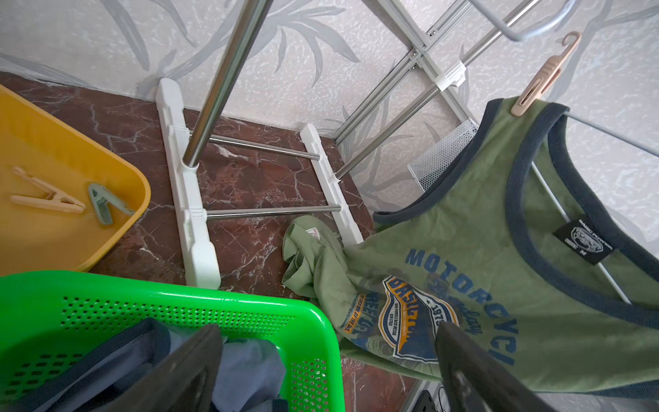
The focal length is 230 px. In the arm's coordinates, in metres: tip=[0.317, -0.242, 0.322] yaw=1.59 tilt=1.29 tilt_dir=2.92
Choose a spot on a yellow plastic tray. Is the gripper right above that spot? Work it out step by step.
Yellow plastic tray: at (79, 239)
Going straight down, the gripper lands at: (164, 397)
Offset right in the picture ~ -0.155 m
Offset up in the picture ~ 0.136 m
Picture right, in the arm's axes = (cos(yaw), sin(yaw)) = (cos(1.59), sin(1.59)) = (-0.019, 1.000)
Picture up, in the arm's axes = (-sin(yaw), cos(yaw)) = (-1.000, -0.019)
Move = offset right * picture right + offset up * picture up = -0.155 * (-0.019, 1.000) + 0.136 * (-1.000, -0.019) = (-0.133, -0.158) m
Target = tip + move = (0.317, -0.242) + (-0.133, -0.158) = (0.184, -0.400) m
Distance to move = sqrt((-0.133)**2 + (-0.158)**2) = 0.207 m
Lined up (within 0.02 m)? 0.207 >= 0.02, so no
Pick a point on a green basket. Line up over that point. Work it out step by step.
Green basket: at (62, 311)
Going straight down, the gripper lands at: (164, 397)
Offset right in the picture ~ -0.120 m
Offset up in the picture ~ 0.050 m
Picture right, in the arm's axes = (cos(yaw), sin(yaw)) = (cos(1.59), sin(1.59)) = (-0.019, 1.000)
Picture up, in the arm's axes = (-sin(yaw), cos(yaw)) = (-1.000, -0.019)
Move = offset right * picture right + offset up * picture up = -0.120 * (-0.019, 1.000) + 0.050 * (-1.000, -0.019) = (-0.048, -0.121) m
Target = tip + move = (0.317, -0.242) + (-0.048, -0.121) = (0.269, -0.363) m
Distance to move = sqrt((-0.048)**2 + (-0.121)**2) = 0.130 m
Already lined up (within 0.02 m)? 0.130 >= 0.02, so no
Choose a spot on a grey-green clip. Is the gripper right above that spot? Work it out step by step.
Grey-green clip: at (101, 196)
Going straight down, the gripper lands at: (164, 397)
Offset right in the picture ~ -0.161 m
Offset up in the picture ~ 0.188 m
Picture right, in the arm's axes = (cos(yaw), sin(yaw)) = (cos(1.59), sin(1.59)) = (-0.019, 1.000)
Picture up, in the arm's axes = (-sin(yaw), cos(yaw)) = (-1.000, -0.019)
Move = offset right * picture right + offset up * picture up = -0.161 * (-0.019, 1.000) + 0.188 * (-1.000, -0.019) = (-0.185, -0.165) m
Target = tip + move = (0.317, -0.242) + (-0.185, -0.165) = (0.132, -0.407) m
Distance to move = sqrt((-0.185)**2 + (-0.165)**2) = 0.248 m
Lined up (within 0.02 m)? 0.248 >= 0.02, so no
